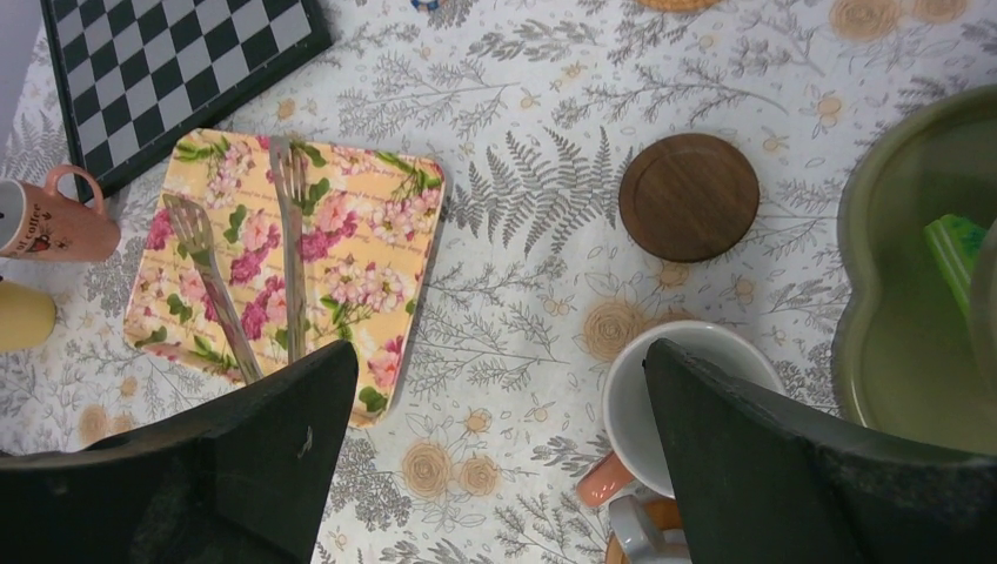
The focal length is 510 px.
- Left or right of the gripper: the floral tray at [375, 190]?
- Left.
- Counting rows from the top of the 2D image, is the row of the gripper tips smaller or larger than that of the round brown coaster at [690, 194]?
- Larger.
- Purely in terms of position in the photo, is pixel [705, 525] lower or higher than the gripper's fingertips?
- Lower.
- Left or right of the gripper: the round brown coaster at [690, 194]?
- Right.
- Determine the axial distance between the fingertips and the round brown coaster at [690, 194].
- 0.186 m.
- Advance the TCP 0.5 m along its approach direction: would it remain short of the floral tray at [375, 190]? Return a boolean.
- False
